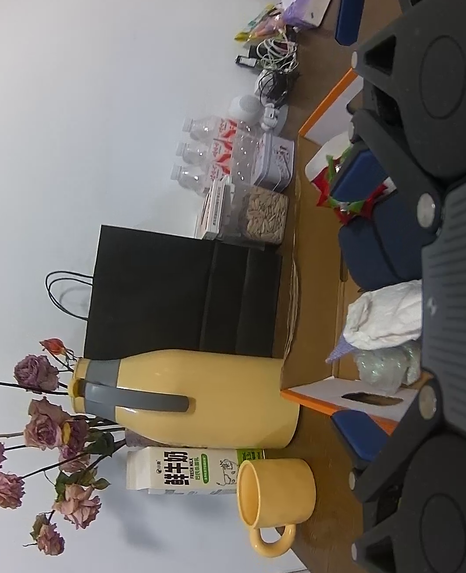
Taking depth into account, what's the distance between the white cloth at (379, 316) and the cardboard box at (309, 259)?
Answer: 0.161 m.
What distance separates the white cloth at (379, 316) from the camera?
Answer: 0.222 m.
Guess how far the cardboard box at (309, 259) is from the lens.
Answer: 0.373 m.
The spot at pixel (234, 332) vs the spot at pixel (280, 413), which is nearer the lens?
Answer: The spot at pixel (280, 413).
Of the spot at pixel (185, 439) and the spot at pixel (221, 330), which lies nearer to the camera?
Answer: The spot at pixel (185, 439).
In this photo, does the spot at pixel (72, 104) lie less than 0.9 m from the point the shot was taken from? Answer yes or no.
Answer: Yes.
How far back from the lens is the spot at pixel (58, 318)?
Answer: 0.605 m.
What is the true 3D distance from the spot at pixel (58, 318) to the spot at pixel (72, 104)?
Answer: 0.519 m.
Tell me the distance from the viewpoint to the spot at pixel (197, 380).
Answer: 0.411 m.
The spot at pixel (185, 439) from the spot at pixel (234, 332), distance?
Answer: 0.220 m.
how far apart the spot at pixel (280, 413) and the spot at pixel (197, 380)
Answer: 0.122 m.
